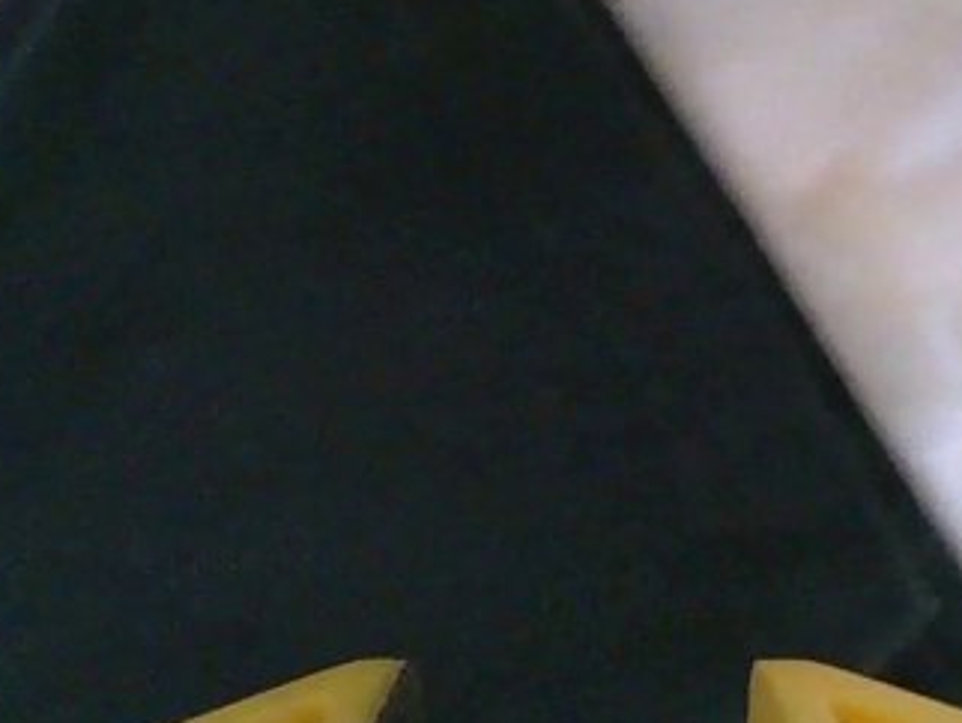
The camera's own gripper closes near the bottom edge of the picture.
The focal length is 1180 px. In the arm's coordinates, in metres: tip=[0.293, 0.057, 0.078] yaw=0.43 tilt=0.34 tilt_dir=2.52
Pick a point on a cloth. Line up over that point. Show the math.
Cloth: pixel (282, 324)
Going straight down, the gripper lands at: (665, 463)
Offset right in the picture ≈ -0.054 m
Offset up in the picture ≈ 0.016 m
Picture right, in the arm's axes = (cos(yaw), sin(yaw)) = (cos(0.43), sin(0.43)) = (0.909, 0.417)
Picture up, in the arm's axes = (-sin(yaw), cos(yaw)) = (-0.417, 0.909)
Move = offset right × picture right + offset up × picture up = -0.054 × (0.909, 0.417) + 0.016 × (-0.417, 0.909) = (-0.056, -0.008) m
Goal = tip + move = (0.293, 0.057) + (-0.056, -0.008) = (0.237, 0.049) m
Length of the move = √((-0.056)² + (-0.008)²) = 0.057 m
Lined up already (within 0.02 m)? 0.057 ≥ 0.02, so no
